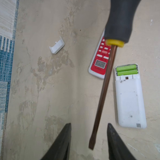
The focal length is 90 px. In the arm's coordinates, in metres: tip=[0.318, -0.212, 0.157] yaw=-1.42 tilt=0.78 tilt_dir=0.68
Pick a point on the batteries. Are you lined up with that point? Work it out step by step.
Batteries: at (126, 69)
Spot straight below the gripper: (113, 109)
Gap right in the picture ≈ 0.036 m
Gap up in the picture ≈ 0.086 m
Picture right, in the arm's axes = (cos(yaw), sin(yaw)) = (cos(-1.42), sin(-1.42)) = (0.150, -0.989)
Picture up, in the arm's axes = (-sin(yaw), cos(yaw)) = (0.989, 0.150)
Move = gap right · picture right + gap up · picture up = 0.036 · (0.150, -0.989) + 0.086 · (0.989, 0.150) = (0.090, -0.023) m
Goal = tip + move = (0.318, -0.212) + (0.090, -0.023) = (0.408, -0.235) m
Distance to move = √(0.090² + (-0.023)²) = 0.093 m
Lined up (within 0.02 m)? 0.093 ≥ 0.02, so no
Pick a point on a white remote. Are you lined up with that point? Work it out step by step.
White remote: at (129, 102)
Spot straight below the gripper: (113, 109)
Gap right in the picture ≈ 0.038 m
Gap up in the picture ≈ 0.017 m
Picture right, in the arm's axes = (cos(yaw), sin(yaw)) = (cos(-1.42), sin(-1.42)) = (0.150, -0.989)
Picture up, in the arm's axes = (-sin(yaw), cos(yaw)) = (0.989, 0.150)
Move = gap right · picture right + gap up · picture up = 0.038 · (0.150, -0.989) + 0.017 · (0.989, 0.150) = (0.023, -0.035) m
Goal = tip + move = (0.318, -0.212) + (0.023, -0.035) = (0.341, -0.247) m
Distance to move = √(0.023² + (-0.035)²) = 0.042 m
Lined up (within 0.02 m)? 0.042 ≥ 0.02, so no
